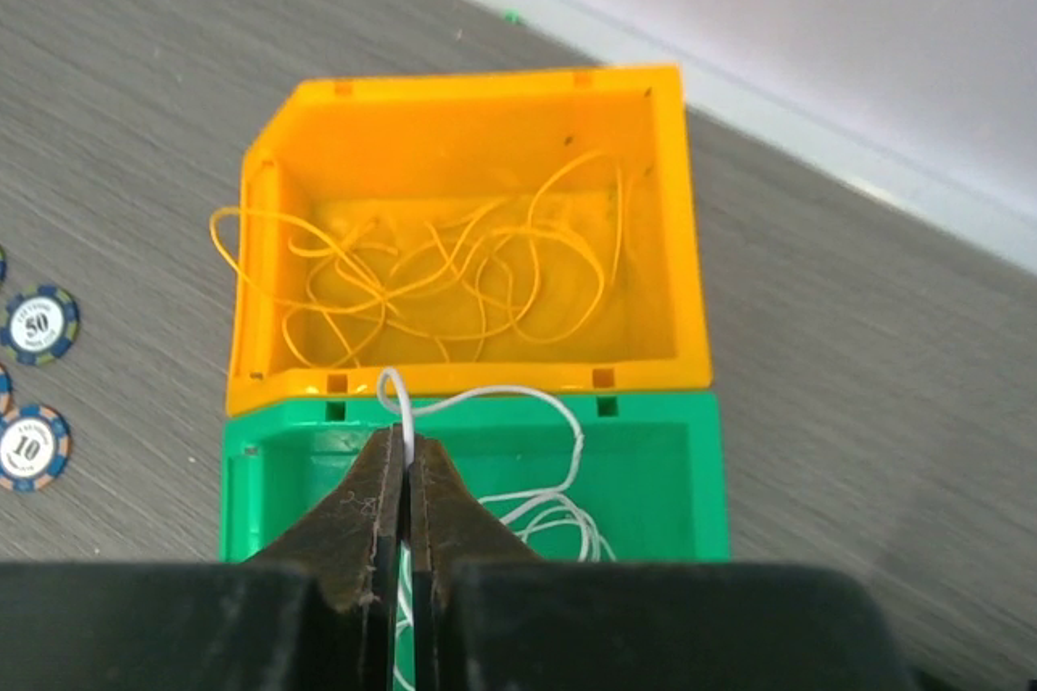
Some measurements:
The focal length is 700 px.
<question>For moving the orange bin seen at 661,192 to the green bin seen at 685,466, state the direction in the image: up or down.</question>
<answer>down</answer>
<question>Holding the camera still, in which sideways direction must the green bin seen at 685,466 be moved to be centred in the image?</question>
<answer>left</answer>
